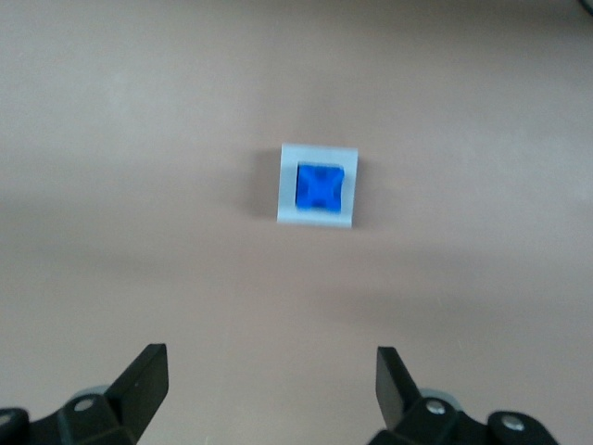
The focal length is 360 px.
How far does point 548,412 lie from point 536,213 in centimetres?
32.3

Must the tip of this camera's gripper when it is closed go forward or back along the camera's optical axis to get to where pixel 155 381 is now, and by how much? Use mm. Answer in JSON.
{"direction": "back", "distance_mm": 28}

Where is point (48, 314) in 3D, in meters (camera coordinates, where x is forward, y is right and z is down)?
(0.528, -0.377, 0.137)

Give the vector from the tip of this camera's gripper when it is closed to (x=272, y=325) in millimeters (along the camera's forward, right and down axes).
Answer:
(380, -32, 101)

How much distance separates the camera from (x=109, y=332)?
53.4 centimetres

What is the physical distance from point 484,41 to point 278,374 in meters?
0.558

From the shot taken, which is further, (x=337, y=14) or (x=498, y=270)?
(x=498, y=270)

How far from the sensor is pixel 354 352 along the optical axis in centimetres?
54.4

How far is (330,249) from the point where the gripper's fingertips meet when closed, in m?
0.367

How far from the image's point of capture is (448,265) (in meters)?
0.523

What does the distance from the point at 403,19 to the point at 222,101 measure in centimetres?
26.4

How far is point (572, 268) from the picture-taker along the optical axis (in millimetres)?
527

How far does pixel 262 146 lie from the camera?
1.615ft

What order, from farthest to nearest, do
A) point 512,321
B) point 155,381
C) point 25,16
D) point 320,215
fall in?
1. point 512,321
2. point 25,16
3. point 320,215
4. point 155,381

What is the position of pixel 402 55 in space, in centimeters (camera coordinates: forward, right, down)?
(47.5, 13.6, -22.5)

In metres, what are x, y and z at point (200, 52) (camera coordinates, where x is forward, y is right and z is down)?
(0.472, -0.133, -0.227)

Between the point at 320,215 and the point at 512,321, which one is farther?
the point at 512,321

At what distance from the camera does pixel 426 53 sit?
1.559 ft

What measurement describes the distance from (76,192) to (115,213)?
0.200ft

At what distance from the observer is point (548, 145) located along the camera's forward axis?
0.497 metres

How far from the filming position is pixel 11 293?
52.2cm

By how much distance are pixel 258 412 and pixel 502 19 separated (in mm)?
665

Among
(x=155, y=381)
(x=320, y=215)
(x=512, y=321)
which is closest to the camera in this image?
(x=155, y=381)

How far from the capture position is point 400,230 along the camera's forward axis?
1.686 ft

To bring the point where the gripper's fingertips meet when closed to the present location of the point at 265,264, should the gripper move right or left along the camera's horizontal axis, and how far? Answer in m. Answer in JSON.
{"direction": "left", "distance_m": 0.041}

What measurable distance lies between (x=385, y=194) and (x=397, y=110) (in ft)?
0.377
